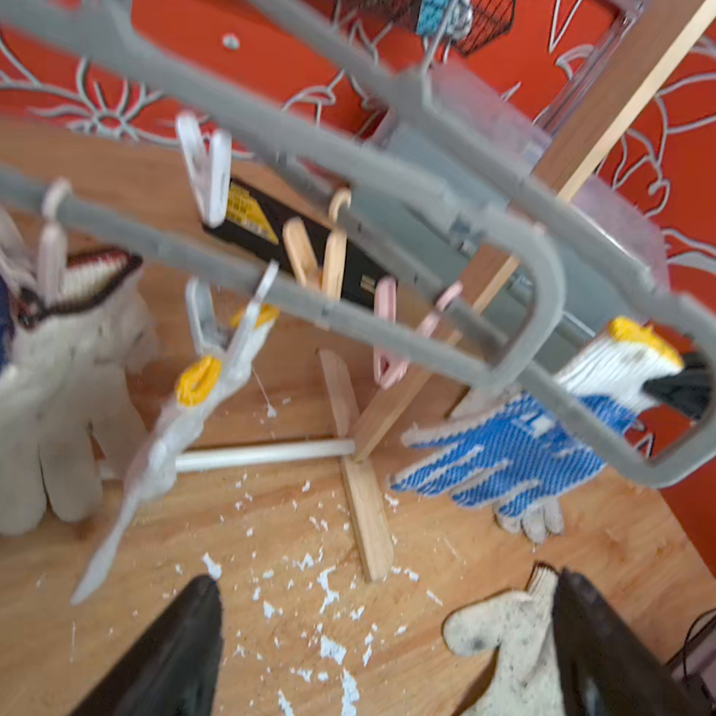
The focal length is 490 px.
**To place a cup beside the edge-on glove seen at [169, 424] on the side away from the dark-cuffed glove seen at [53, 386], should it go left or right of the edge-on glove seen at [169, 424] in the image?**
Right.

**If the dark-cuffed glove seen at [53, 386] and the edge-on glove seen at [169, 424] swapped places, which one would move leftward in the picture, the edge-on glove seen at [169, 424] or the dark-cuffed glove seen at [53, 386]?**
The edge-on glove.

